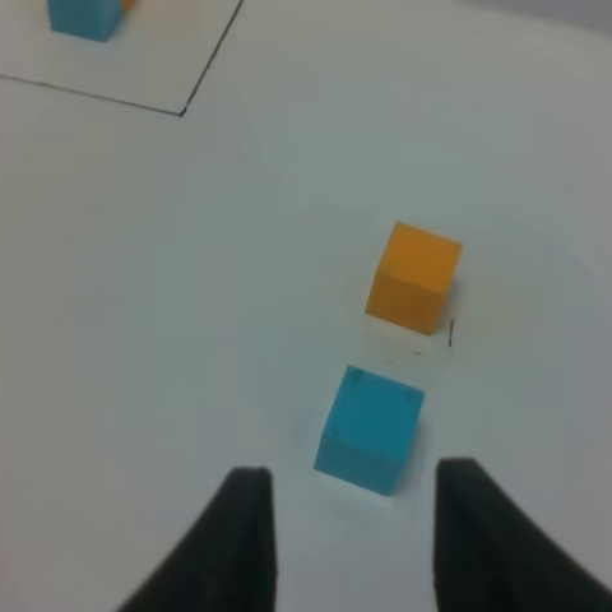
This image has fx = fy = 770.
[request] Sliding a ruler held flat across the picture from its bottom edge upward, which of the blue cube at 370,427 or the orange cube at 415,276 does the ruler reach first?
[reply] the blue cube
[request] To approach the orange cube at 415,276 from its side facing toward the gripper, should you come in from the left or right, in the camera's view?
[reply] left
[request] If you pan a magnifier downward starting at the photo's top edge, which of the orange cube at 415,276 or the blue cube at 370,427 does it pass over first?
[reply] the orange cube
